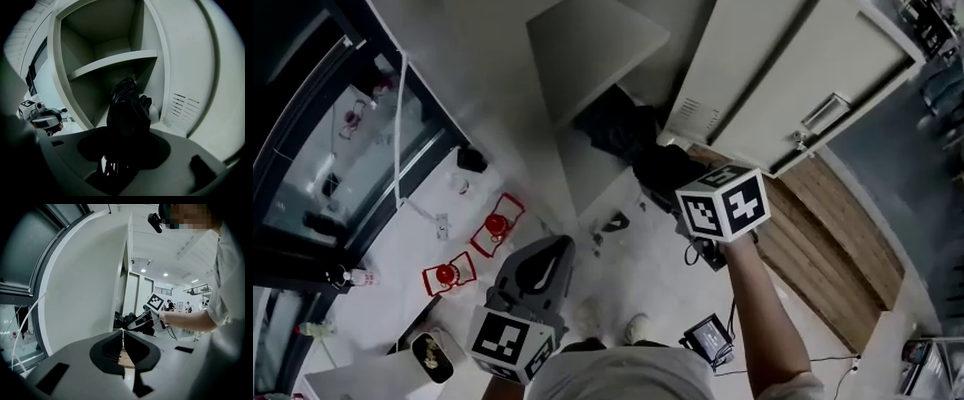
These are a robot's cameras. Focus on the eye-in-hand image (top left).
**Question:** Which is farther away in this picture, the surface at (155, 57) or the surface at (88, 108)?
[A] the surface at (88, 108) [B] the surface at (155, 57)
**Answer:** [A]

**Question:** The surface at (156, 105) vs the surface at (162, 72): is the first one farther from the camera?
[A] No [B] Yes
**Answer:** [B]

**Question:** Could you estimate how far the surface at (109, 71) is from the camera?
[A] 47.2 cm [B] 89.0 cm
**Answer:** [A]

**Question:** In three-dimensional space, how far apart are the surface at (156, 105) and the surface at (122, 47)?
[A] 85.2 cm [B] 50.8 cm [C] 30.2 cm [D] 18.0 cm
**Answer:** [B]

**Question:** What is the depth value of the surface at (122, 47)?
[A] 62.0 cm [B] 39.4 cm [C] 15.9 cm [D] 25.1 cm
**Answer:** [B]

